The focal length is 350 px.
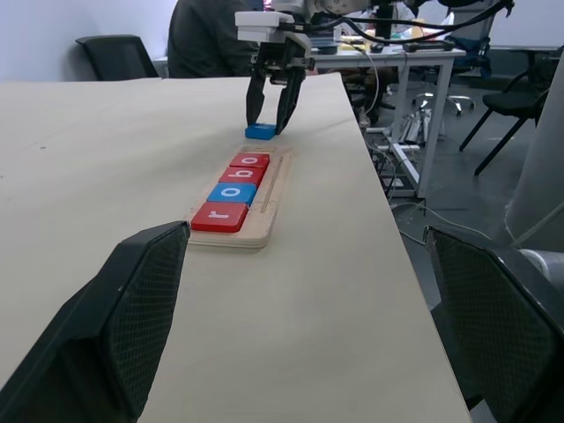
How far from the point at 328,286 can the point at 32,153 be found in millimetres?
357

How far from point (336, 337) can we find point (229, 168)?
6.98 inches

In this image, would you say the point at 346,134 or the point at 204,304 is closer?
the point at 204,304

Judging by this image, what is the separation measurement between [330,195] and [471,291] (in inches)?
7.44

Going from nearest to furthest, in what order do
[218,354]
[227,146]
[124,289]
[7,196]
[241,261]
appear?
[124,289] < [218,354] < [241,261] < [7,196] < [227,146]

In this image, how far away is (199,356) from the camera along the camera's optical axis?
136 mm

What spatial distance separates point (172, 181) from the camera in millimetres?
293

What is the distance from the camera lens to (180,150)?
0.356 meters

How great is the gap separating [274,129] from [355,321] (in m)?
0.272

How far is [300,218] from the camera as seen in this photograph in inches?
9.30

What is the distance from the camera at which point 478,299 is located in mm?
75

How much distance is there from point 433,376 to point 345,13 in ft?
1.307

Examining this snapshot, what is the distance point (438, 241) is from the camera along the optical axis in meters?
0.097

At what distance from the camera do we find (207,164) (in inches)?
12.75

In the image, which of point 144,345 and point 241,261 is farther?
point 241,261

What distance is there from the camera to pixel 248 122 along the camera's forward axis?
40.6 cm

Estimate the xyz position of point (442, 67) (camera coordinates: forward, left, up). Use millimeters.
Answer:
(1335, -628, 571)

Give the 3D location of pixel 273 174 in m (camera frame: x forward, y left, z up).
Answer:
(0.284, 0.007, 0.032)

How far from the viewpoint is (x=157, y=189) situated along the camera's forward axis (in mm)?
282

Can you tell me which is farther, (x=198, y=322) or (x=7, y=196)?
(x=7, y=196)

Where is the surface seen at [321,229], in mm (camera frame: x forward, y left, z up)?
(225, -26, -11)

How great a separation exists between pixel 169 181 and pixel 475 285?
10.25 inches

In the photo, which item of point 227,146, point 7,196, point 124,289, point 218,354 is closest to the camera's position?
point 124,289
